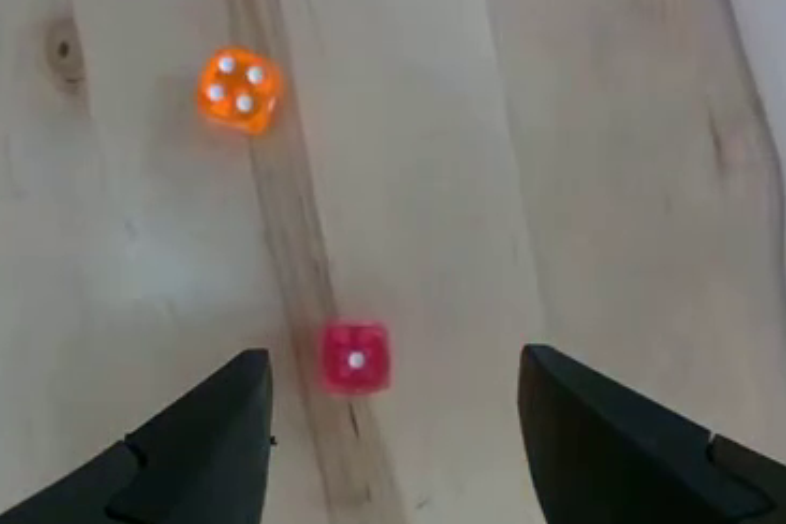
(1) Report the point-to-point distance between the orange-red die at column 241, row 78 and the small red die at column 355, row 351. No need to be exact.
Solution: 6cm
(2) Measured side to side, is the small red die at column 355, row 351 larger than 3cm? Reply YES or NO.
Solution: NO
